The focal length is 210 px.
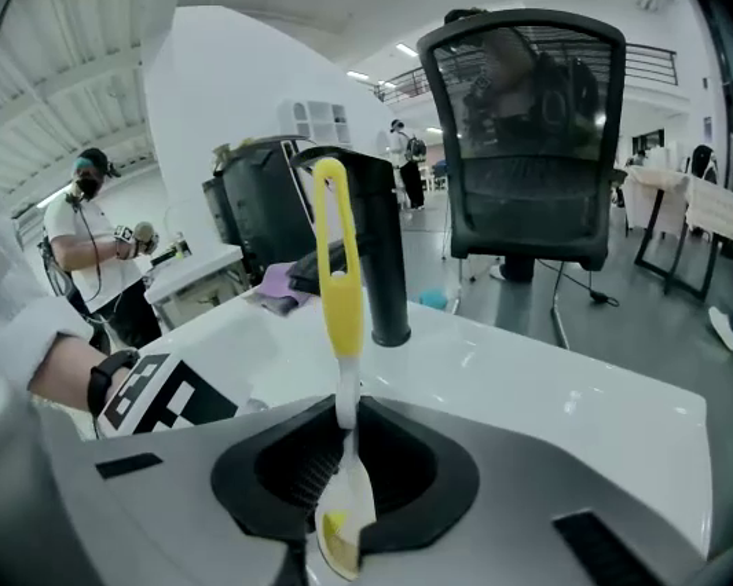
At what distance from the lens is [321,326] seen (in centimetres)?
28.3

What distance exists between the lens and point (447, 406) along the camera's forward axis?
0.509ft

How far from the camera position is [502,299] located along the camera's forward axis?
96.4 cm

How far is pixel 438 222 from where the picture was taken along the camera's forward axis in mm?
2469

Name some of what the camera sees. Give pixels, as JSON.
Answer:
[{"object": "brush", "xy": [337, 270]}]

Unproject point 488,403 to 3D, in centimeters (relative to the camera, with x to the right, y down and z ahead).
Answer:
(10.1, 9.0, 14.5)

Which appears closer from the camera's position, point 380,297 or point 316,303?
point 380,297

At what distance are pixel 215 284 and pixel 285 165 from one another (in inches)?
32.00

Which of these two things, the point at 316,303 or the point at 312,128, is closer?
the point at 316,303

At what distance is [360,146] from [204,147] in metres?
2.19

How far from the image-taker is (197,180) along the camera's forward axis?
140.3 cm

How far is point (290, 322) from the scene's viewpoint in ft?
1.01

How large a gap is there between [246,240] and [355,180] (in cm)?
143.4

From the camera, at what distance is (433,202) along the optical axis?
345.6cm

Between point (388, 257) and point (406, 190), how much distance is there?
3624 millimetres

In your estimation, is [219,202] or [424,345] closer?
[424,345]

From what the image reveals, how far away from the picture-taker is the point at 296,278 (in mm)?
119

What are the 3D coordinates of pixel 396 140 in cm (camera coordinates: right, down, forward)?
(52.9, -256.5, 303.6)
